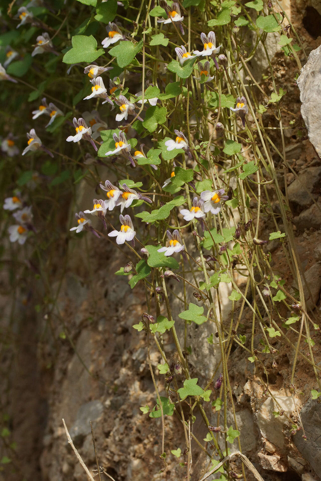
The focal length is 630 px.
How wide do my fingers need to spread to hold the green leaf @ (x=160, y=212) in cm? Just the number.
1.9

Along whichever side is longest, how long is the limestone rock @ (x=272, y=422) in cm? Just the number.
2.9

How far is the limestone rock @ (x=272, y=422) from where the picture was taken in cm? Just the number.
25.0

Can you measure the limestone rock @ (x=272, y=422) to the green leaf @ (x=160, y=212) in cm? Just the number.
9.4

